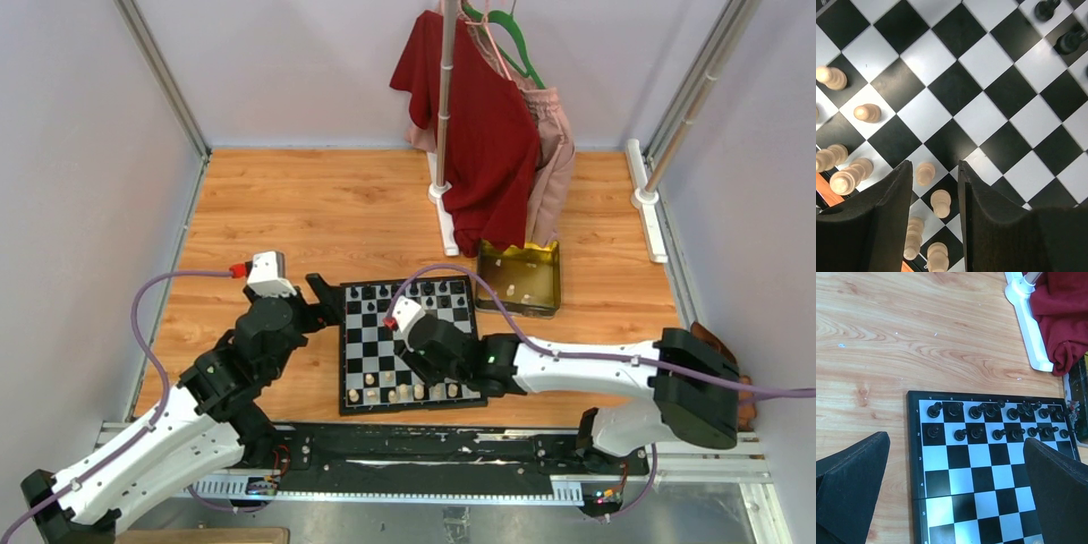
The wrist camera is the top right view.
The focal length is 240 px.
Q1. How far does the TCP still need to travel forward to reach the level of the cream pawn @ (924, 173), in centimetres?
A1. 1.6 centimetres

